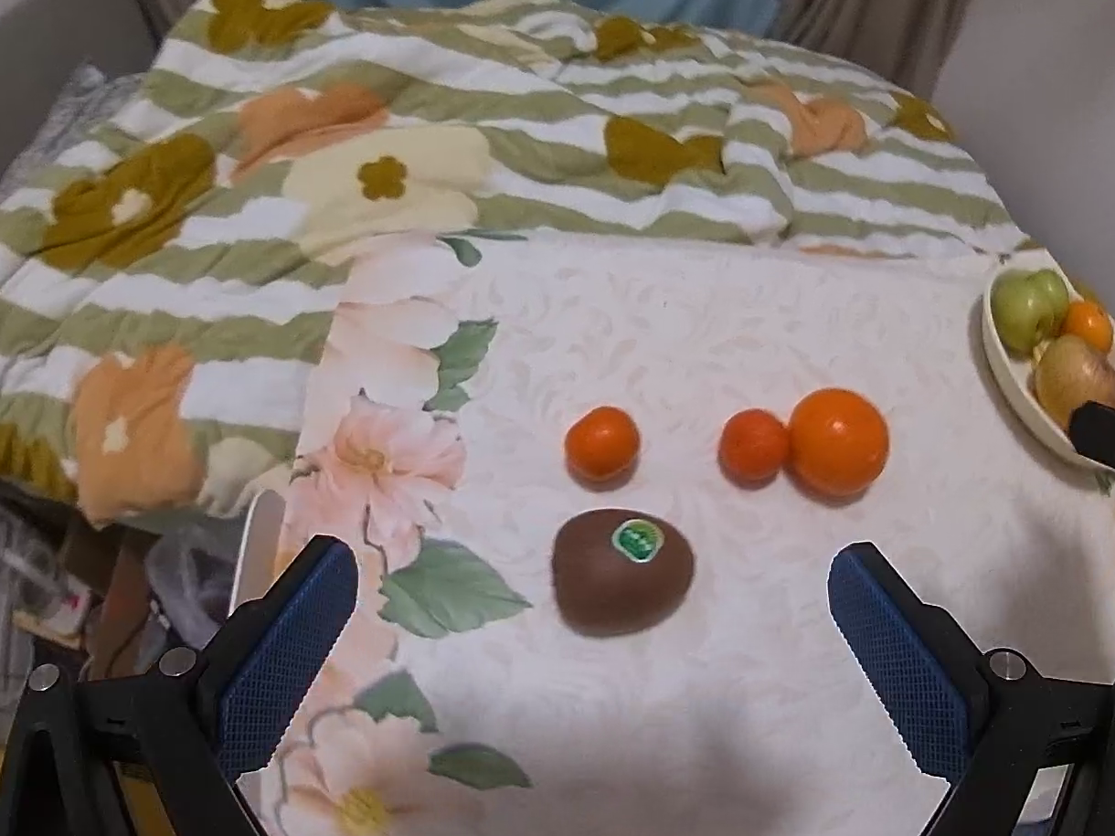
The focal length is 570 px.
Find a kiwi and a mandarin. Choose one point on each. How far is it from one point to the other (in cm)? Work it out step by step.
Kiwi: at (623, 573), depth: about 21.7 cm
Mandarin: at (602, 442), depth: about 26.0 cm
Difference across the image: about 4.9 cm
Depth difference = 26.0 - 21.7 = 4.3 cm
Distance = sqrt(difference across the image^2 + depth difference^2) = sqrt(4.9^2 + 4.3^2) = 6.5 cm
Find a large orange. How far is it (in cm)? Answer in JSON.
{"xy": [838, 442], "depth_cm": 26.1}
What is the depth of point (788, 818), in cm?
18.8
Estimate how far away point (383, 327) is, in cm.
32.3
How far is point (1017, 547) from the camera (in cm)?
27.1
